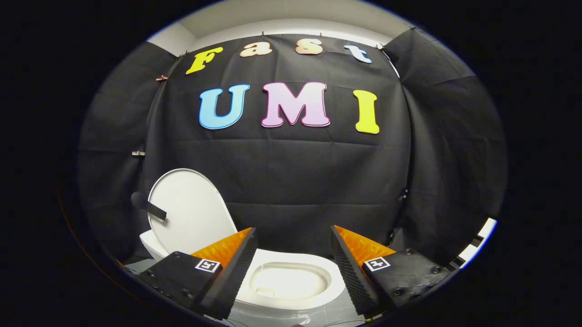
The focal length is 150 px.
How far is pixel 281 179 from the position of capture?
776mm

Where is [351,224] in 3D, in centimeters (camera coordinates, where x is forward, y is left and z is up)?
(80.6, -34.7, -38.1)

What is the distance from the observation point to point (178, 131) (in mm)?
710

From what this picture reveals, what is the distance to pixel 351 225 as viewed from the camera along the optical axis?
807 millimetres

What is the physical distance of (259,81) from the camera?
738mm

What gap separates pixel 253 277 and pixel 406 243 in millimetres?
963

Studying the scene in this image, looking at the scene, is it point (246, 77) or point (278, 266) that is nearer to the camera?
point (278, 266)

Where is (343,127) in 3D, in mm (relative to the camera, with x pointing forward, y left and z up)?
(763, -267, 265)

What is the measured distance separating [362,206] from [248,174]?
2.244 feet

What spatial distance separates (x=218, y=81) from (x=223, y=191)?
0.816 metres

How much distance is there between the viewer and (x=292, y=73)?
734 mm

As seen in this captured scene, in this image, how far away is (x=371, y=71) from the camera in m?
0.731

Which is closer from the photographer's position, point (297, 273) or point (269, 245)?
point (297, 273)

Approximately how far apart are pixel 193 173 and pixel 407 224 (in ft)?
3.979

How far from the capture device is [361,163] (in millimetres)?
781

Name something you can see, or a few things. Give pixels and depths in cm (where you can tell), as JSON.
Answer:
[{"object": "white seat ring", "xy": [333, 276]}, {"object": "open toilet bowl", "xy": [288, 279], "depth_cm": 43.7}, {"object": "toilet lid", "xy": [191, 213]}]

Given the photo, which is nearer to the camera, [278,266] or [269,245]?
[278,266]

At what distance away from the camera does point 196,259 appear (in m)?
0.066
